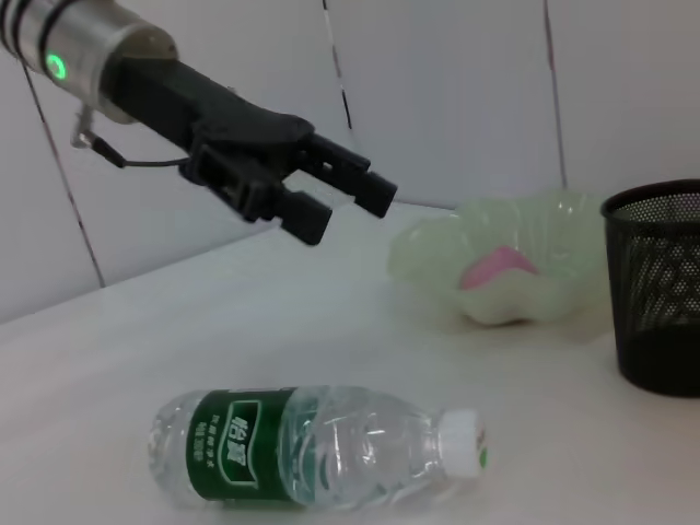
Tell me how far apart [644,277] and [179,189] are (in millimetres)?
672

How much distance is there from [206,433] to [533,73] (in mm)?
494

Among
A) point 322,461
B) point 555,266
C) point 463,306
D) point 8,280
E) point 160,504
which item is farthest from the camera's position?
point 8,280

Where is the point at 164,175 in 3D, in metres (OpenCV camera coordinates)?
(-0.255, -0.118, 0.882)

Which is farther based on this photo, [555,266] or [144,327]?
[144,327]

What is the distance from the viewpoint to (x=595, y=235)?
0.56m

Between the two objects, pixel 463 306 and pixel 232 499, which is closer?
pixel 232 499

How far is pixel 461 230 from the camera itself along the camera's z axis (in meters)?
0.62

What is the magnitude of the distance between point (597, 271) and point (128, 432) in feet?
1.16

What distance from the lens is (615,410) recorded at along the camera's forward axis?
37.4 cm

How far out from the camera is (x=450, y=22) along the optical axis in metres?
0.74

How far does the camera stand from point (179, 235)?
2.987 feet

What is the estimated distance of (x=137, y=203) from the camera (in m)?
0.88

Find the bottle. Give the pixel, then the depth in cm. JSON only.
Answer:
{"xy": [318, 446], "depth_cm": 32.5}

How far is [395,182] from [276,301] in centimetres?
33.8

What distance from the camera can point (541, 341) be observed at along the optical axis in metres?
0.47

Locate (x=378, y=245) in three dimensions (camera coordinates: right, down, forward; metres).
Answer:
(0.026, -0.022, 0.774)

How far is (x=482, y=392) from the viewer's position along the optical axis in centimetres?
42.2
